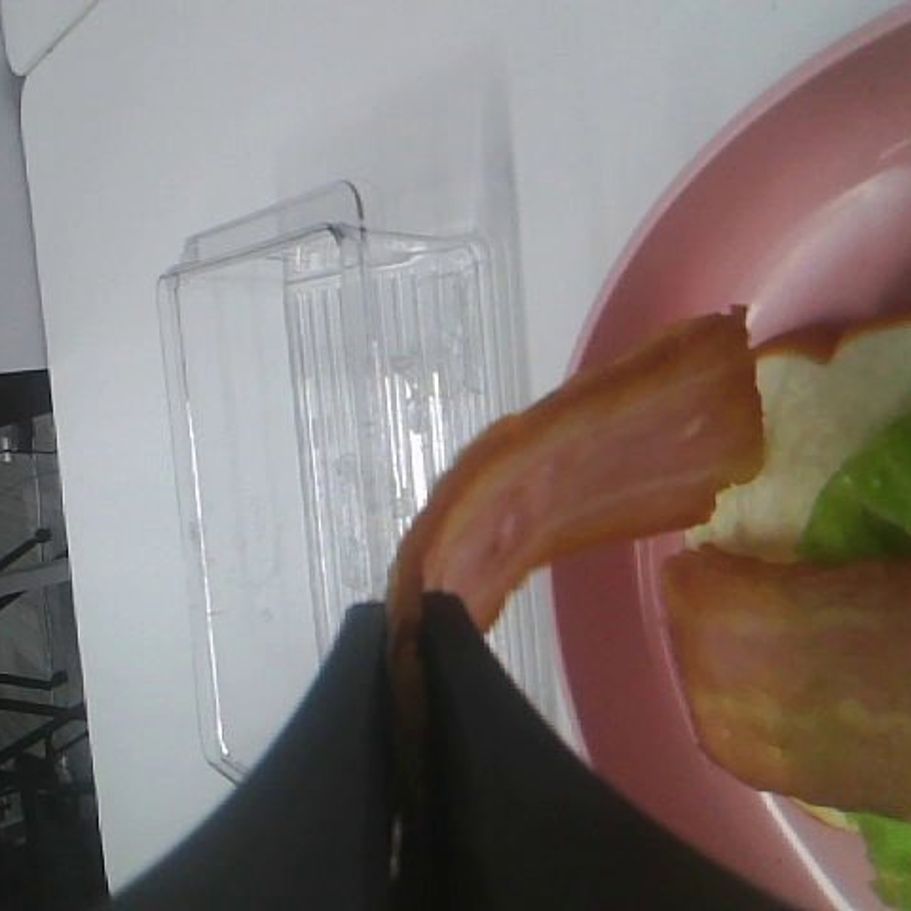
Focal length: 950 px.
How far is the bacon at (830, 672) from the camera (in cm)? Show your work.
True size ≈ 4.3 cm
Endpoints: (824, 803), (835, 566)
Size in pixels = √((835 − 824)² + (803 − 566)²) = 237 px
Distance = focal length × true size / size in pixels = 950 × 4.3 / 237 = 17.2 cm
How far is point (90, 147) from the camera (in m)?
0.54
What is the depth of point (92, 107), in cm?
52.6
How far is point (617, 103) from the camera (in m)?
0.23
